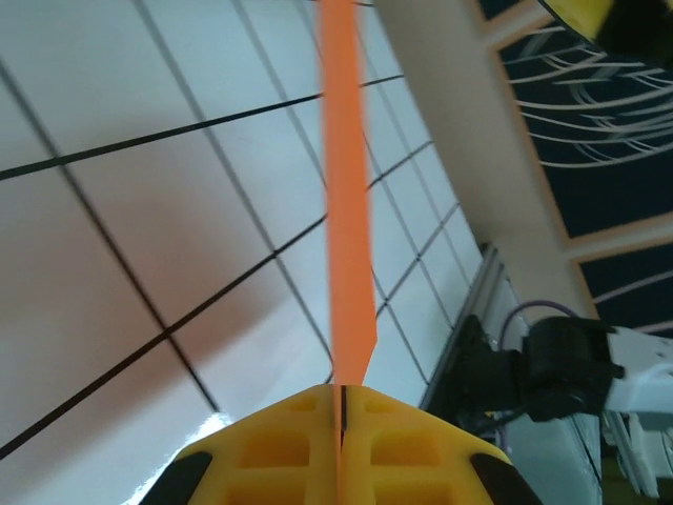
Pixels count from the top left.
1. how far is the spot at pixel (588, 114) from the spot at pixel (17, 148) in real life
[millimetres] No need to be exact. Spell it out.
six hundred fifty-one millimetres
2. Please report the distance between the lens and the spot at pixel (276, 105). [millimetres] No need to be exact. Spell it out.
three hundred forty-four millimetres
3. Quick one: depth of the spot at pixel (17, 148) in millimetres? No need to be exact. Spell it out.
one hundred eighty-eight millimetres
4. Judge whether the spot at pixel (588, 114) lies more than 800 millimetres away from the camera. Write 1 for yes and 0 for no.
0
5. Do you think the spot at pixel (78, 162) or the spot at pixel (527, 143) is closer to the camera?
the spot at pixel (78, 162)
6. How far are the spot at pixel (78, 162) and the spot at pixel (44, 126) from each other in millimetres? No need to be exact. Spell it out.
twenty-one millimetres
